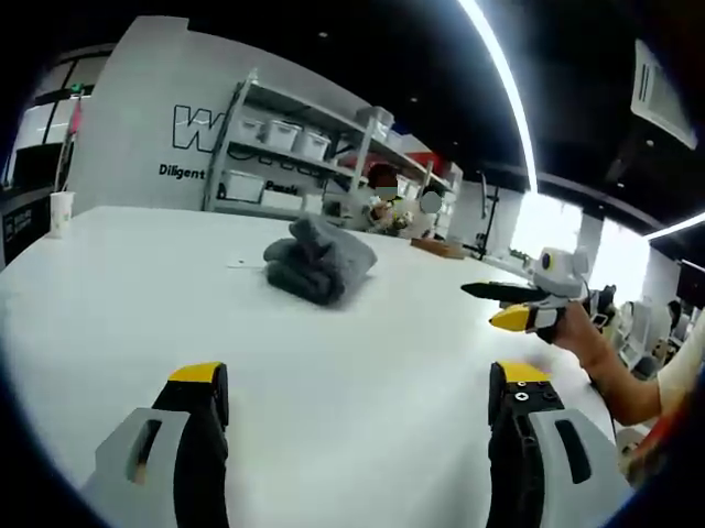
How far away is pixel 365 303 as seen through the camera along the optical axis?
34.0cm

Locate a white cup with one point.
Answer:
(61, 208)

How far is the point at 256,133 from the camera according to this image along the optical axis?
1785 mm

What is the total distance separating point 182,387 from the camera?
2.66 inches

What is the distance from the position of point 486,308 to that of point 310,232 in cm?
42.3

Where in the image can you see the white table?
(132, 296)

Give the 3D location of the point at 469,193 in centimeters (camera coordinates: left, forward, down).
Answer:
(-297.0, 541.7, -185.0)

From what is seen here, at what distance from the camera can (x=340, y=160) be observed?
297.7cm

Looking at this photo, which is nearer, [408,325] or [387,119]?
[408,325]

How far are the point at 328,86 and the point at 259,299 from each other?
330.6cm

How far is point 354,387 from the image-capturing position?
0.541 ft

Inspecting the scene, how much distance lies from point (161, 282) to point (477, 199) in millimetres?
6292

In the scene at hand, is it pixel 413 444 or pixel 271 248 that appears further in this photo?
pixel 271 248

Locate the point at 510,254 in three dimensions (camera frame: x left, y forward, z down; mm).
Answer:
(-2525, 3229, -146)

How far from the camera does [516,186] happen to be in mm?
4594

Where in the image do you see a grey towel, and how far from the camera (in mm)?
(320, 260), 290 mm

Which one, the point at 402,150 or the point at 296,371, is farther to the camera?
the point at 402,150

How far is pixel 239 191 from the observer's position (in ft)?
6.426

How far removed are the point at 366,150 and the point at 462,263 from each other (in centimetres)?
189.9

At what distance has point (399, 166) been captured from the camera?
369.0 centimetres
